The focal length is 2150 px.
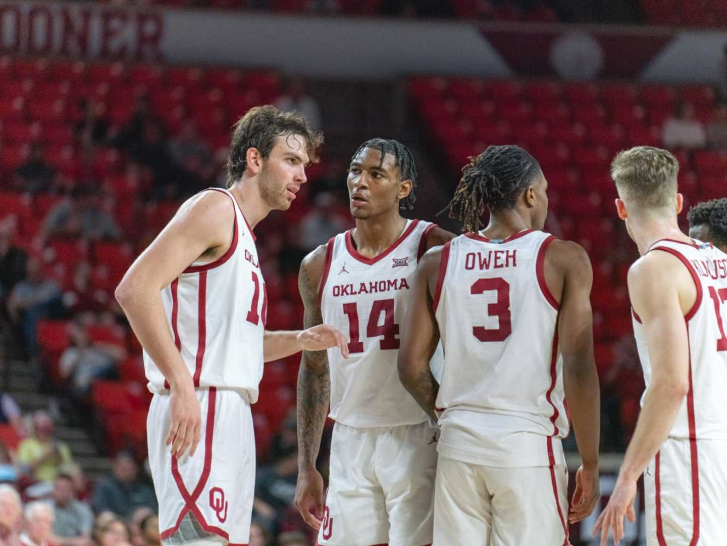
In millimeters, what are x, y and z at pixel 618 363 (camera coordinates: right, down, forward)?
(2765, 982, 23302)

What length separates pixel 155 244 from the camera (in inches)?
319

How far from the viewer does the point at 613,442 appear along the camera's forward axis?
70.0 feet

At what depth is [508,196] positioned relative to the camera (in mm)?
8978

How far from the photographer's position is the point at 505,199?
899 centimetres

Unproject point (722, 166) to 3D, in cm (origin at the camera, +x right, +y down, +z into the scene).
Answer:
(501, -149, 3006)

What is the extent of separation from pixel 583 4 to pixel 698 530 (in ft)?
95.9

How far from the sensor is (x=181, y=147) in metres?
29.4

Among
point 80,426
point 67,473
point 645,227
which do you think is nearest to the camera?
point 645,227

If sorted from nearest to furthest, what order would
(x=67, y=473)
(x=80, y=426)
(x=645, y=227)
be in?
(x=645, y=227) → (x=67, y=473) → (x=80, y=426)

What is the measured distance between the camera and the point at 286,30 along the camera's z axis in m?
33.5

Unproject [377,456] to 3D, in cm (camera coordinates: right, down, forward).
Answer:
(6, 80, 938)

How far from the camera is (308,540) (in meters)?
18.9

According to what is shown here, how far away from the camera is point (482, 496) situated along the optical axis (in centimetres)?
856

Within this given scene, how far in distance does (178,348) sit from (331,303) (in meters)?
1.71

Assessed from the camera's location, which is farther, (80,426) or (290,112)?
(80,426)

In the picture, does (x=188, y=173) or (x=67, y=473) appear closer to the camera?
(x=67, y=473)

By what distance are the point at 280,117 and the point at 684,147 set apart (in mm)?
22261

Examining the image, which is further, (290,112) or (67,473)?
(67,473)

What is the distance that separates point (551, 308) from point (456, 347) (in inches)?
16.9

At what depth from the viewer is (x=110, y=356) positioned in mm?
22605

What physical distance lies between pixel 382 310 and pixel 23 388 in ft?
48.9

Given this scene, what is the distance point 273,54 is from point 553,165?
5.44 m
